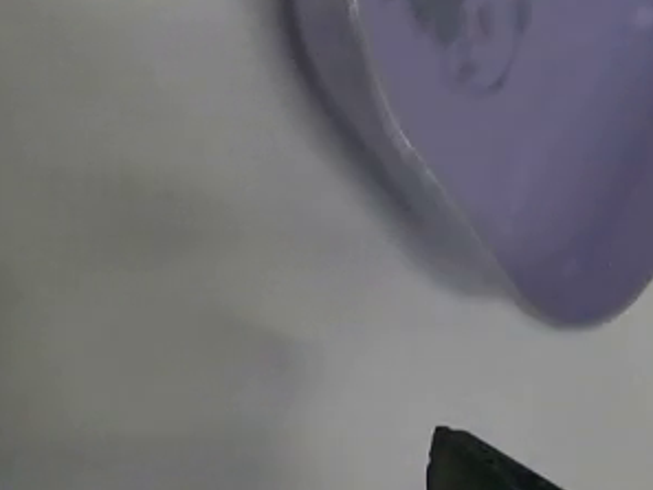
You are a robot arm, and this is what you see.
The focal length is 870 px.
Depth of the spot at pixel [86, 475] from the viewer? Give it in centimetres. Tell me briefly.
Approximately 16.3 cm.
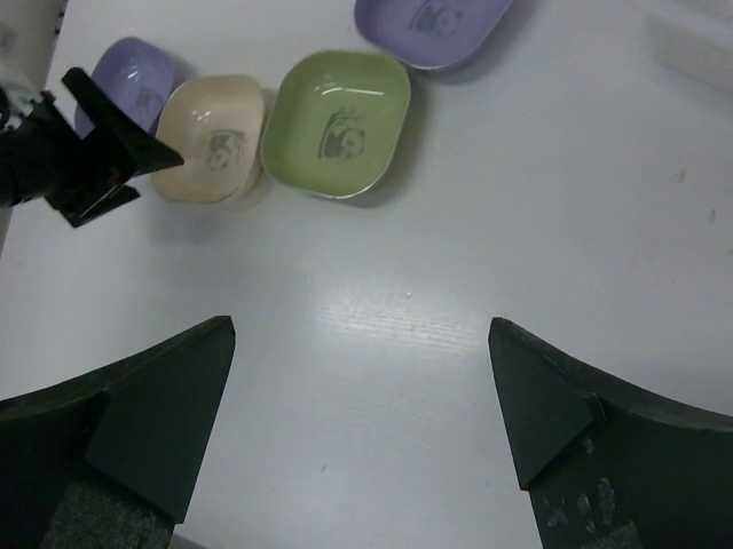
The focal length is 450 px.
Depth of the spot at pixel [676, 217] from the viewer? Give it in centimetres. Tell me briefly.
Approximately 33.9 cm.
